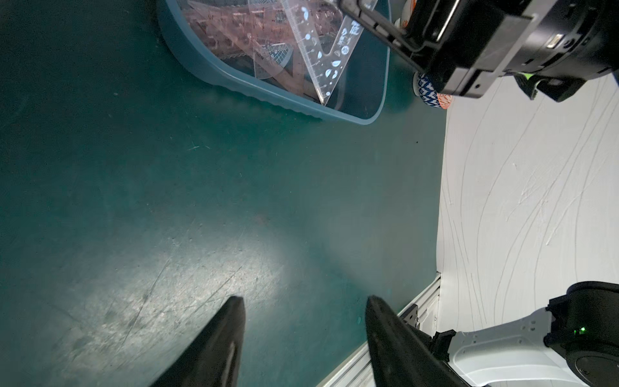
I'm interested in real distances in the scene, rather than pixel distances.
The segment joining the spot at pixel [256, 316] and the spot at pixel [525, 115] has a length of 741 millimetres.
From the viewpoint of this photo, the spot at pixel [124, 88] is 155 millimetres away.
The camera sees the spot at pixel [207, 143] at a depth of 196 millimetres.
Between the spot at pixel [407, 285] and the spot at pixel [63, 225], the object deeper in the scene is the spot at pixel [407, 285].
